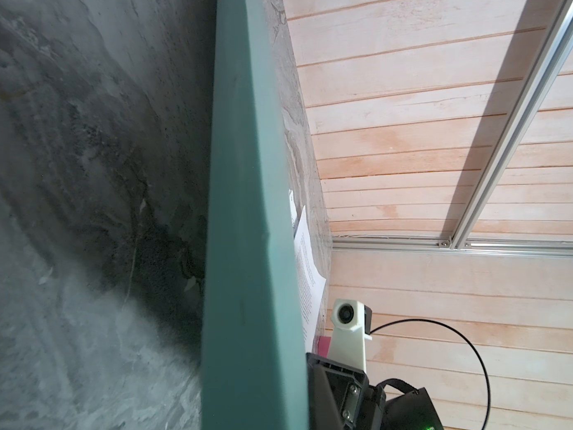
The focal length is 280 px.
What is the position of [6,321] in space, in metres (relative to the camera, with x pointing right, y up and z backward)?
(-0.093, -0.033, -0.098)

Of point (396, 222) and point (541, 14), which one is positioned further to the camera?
point (396, 222)

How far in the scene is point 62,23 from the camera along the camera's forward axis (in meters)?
0.12

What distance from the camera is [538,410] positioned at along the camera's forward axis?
59.7cm

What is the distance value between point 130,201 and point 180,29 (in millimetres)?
110

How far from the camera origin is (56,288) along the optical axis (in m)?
0.11

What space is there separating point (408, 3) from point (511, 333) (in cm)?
77.4

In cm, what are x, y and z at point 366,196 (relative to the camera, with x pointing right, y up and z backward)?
(22.0, 4.4, -74.2)

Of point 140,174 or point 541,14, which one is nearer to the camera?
point 140,174

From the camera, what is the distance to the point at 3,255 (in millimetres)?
98

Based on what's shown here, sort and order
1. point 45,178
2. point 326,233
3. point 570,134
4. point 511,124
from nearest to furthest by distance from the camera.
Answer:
point 45,178 < point 511,124 < point 570,134 < point 326,233

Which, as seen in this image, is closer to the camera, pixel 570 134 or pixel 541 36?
pixel 541 36

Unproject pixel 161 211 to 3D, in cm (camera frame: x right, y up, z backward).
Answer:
(-7.1, 0.2, -16.5)

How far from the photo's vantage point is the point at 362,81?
1.631ft

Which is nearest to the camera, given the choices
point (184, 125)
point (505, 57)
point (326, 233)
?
point (184, 125)

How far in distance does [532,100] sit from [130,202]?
0.58 m

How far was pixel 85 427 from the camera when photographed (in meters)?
0.12

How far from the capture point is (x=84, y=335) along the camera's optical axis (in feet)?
0.40

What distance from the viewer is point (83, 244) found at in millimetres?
123

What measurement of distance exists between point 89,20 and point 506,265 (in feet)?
3.28

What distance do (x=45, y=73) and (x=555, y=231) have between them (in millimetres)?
1036

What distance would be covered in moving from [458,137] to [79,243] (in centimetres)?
64.1

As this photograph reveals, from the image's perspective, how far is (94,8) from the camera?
13.0 cm
